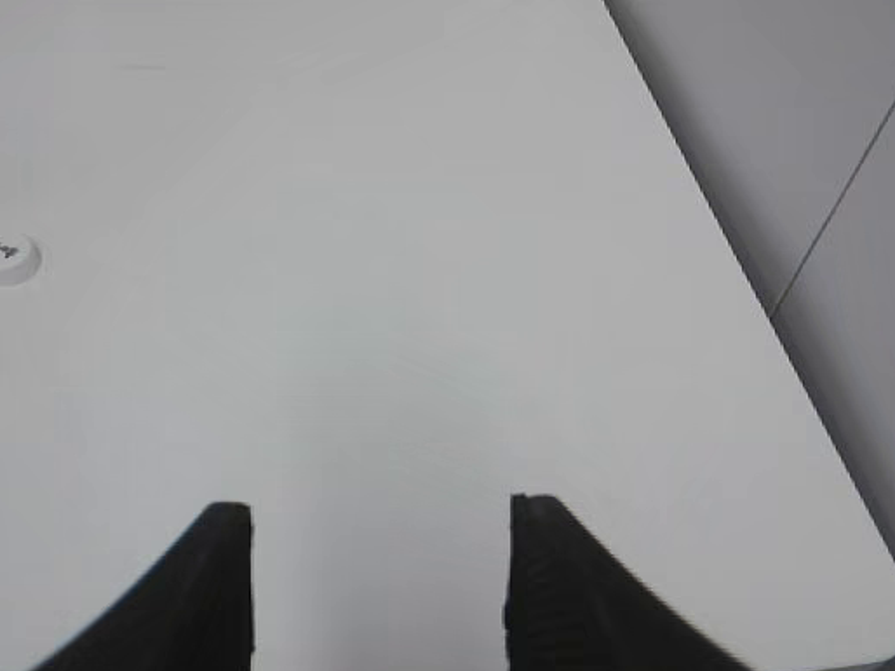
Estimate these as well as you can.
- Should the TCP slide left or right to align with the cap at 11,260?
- left
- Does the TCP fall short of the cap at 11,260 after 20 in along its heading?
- nope
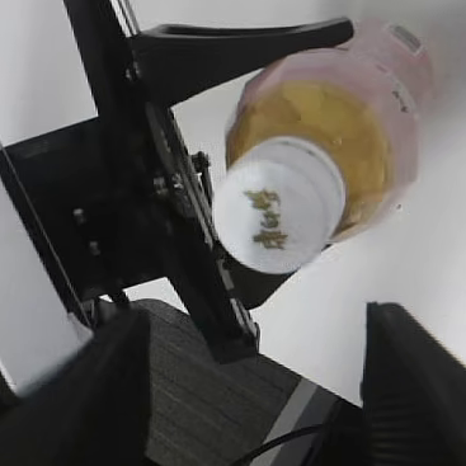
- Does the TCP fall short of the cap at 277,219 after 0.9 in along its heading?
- yep
